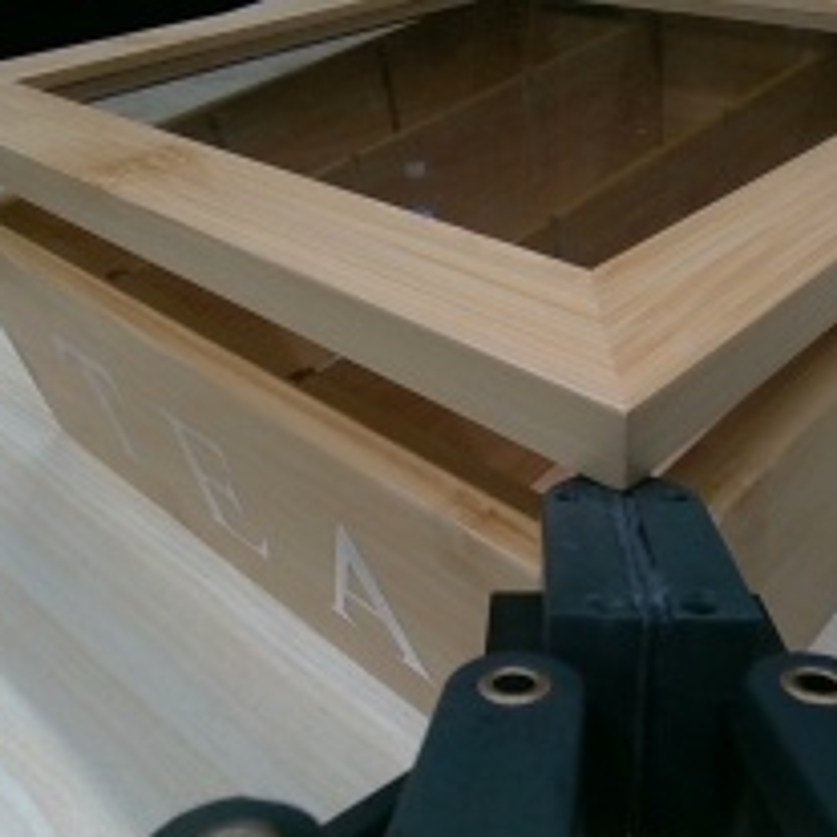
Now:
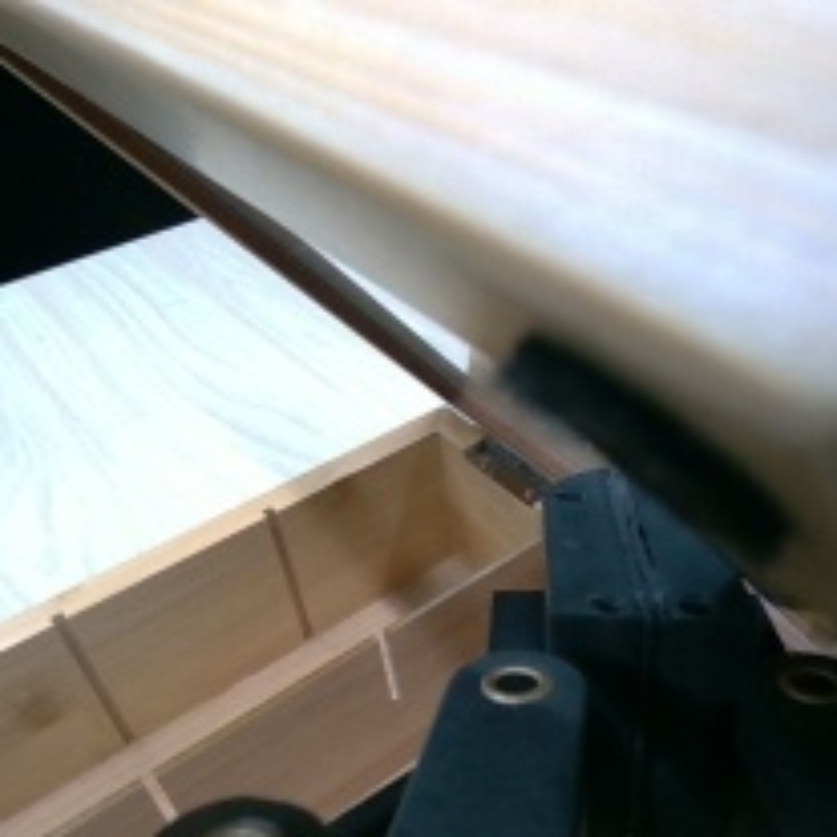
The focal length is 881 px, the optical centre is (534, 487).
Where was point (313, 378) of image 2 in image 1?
hidden
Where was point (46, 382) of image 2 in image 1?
hidden
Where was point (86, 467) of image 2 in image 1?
hidden
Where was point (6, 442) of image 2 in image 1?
hidden
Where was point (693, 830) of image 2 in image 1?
on the gripper
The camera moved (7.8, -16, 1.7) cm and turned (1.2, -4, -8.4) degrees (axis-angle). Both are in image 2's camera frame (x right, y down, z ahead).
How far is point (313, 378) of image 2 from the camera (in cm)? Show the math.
In image 1: hidden, so can't triangulate
Estimated depth ≈ 48.9 cm
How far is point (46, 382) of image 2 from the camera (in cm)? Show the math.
In image 1: hidden, so can't triangulate
Estimated depth ≈ 49.5 cm
